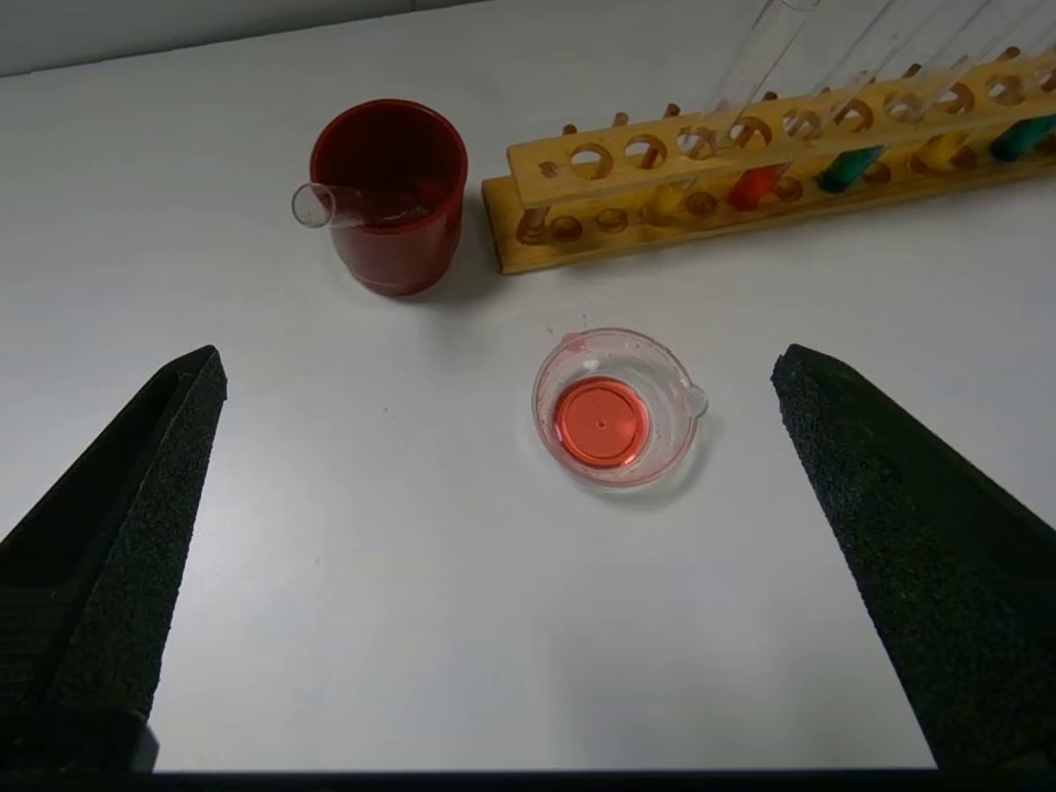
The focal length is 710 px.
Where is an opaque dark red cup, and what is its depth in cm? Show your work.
Position in the image: (387, 152)
Opposite edges: (366, 102), (431, 285)
Span in the image = √((431 - 366)² + (285 - 102)²) = 194 px
Physical span ≈ 11.0 cm
Distance from the camera = focal length · physical span / span in the image = 710 · 11.0 / 194 = 40.3 cm
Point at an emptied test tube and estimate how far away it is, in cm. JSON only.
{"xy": [763, 62], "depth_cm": 31.0}
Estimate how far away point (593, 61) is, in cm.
49.8
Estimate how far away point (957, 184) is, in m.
0.46
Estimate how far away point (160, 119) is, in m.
0.49
